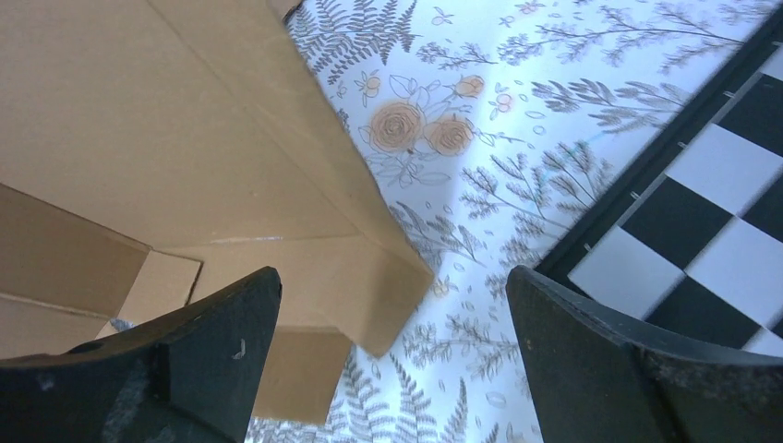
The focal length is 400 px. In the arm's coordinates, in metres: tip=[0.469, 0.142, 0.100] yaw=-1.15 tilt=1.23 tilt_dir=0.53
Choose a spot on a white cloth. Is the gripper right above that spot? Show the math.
White cloth: pixel (501, 99)
Where the gripper would land: (443, 307)
Error right in the picture ≈ 0.045 m
Error up in the picture ≈ 0.132 m
Picture right, in the arm's axes = (cos(yaw), sin(yaw)) = (cos(-1.15), sin(-1.15)) = (0.408, -0.913)
Picture up, in the arm's axes = (-sin(yaw), cos(yaw)) = (0.913, 0.408)
Move = error right × picture right + error up × picture up = 0.045 × (0.408, -0.913) + 0.132 × (0.913, 0.408) = (0.139, 0.013) m
Goal = tip + move = (0.469, 0.142) + (0.139, 0.013) = (0.608, 0.155) m
Length of the move = √(0.139² + 0.013²) = 0.140 m
Lined up (within 0.02 m)? 0.140 ≥ 0.02, so no
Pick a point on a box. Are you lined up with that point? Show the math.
Box: pixel (186, 179)
Where the gripper would land: (443, 307)
Error right in the picture ≈ -0.117 m
Error up in the picture ≈ 0.060 m
Picture right, in the arm's axes = (cos(yaw), sin(yaw)) = (cos(-1.15), sin(-1.15)) = (0.408, -0.913)
Picture up, in the arm's axes = (-sin(yaw), cos(yaw)) = (0.913, 0.408)
Move = error right × picture right + error up × picture up = -0.117 × (0.408, -0.913) + 0.060 × (0.913, 0.408) = (0.007, 0.131) m
Goal = tip + move = (0.469, 0.142) + (0.007, 0.131) = (0.476, 0.273) m
Length of the move = √(0.007² + 0.131²) = 0.131 m
Lined up (within 0.02 m)? 0.131 ≥ 0.02, so no
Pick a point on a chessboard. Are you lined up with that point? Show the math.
Chessboard: pixel (669, 253)
Where the gripper would land: (443, 307)
Error right in the picture ≈ 0.114 m
Error up in the picture ≈ 0.017 m
Picture right, in the arm's axes = (cos(yaw), sin(yaw)) = (cos(-1.15), sin(-1.15)) = (0.408, -0.913)
Picture up, in the arm's axes = (-sin(yaw), cos(yaw)) = (0.913, 0.408)
Move = error right × picture right + error up × picture up = 0.114 × (0.408, -0.913) + 0.017 × (0.913, 0.408) = (0.062, -0.097) m
Goal = tip + move = (0.469, 0.142) + (0.062, -0.097) = (0.531, 0.045) m
Length of the move = √(0.062² + (-0.097)²) = 0.115 m
Lined up (within 0.02 m)? 0.115 ≥ 0.02, so no
